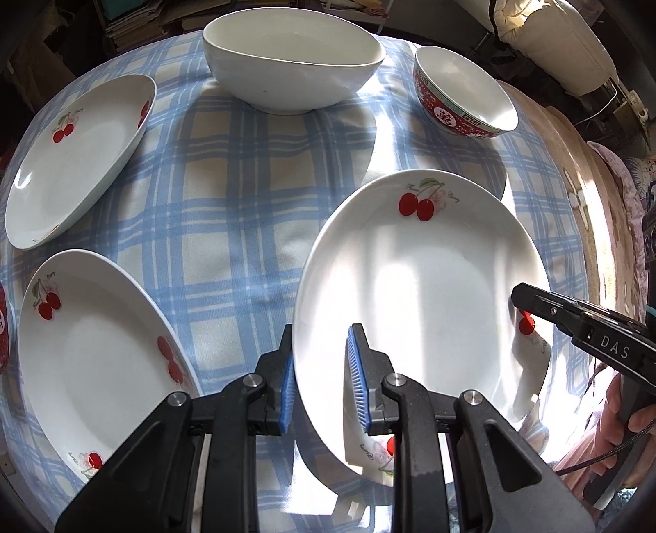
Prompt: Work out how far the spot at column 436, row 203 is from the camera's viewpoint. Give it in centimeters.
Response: It's 14.9 cm away.

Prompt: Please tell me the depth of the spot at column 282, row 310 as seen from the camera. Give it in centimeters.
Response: It's roughly 13.9 cm from the lens.

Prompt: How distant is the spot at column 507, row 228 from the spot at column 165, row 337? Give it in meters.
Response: Roughly 0.229 m.

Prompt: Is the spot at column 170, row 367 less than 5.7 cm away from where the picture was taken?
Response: no

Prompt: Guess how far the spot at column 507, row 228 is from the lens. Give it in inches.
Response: I'd say 5.8 in.

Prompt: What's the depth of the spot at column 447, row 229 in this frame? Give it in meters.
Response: Maybe 0.156 m.

